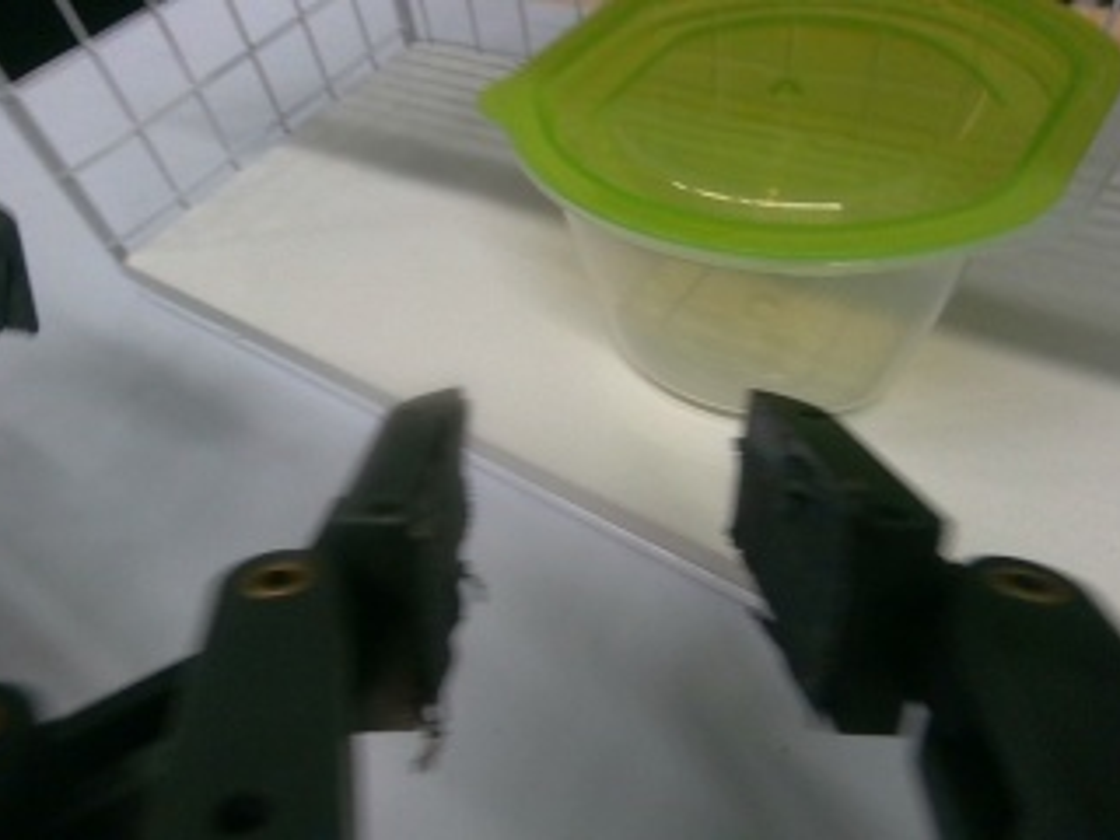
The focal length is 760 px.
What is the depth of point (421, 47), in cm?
31.5
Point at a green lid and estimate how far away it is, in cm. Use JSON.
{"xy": [656, 127], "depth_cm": 14.7}
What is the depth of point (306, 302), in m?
0.221
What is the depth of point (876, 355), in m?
0.150
